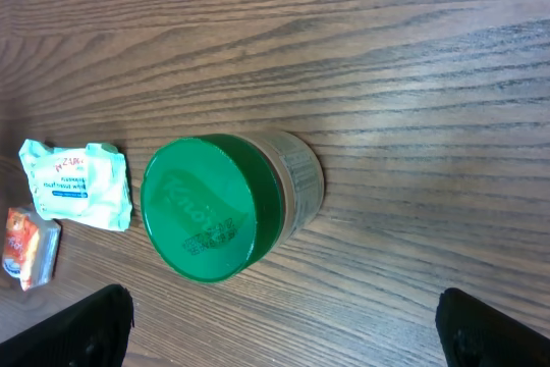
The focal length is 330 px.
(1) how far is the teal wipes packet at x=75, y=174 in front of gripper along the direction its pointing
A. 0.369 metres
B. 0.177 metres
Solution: B. 0.177 metres
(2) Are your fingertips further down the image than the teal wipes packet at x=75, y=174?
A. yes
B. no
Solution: A. yes
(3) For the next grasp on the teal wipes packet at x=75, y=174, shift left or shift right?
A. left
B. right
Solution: A. left
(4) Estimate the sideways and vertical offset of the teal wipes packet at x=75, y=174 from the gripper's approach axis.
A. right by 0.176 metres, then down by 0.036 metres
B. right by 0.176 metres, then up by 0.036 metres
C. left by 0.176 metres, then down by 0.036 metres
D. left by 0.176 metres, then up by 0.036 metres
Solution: C. left by 0.176 metres, then down by 0.036 metres
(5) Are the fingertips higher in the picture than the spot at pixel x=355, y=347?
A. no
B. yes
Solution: B. yes
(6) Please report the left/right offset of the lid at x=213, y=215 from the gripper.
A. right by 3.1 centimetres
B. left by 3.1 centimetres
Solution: B. left by 3.1 centimetres
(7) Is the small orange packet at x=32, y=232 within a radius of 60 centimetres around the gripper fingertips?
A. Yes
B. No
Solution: A. Yes
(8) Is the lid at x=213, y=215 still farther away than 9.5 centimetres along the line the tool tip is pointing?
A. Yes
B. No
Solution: B. No
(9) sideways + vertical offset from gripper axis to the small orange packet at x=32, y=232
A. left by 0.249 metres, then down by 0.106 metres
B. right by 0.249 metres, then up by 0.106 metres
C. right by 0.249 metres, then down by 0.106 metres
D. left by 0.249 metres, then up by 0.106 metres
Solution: A. left by 0.249 metres, then down by 0.106 metres
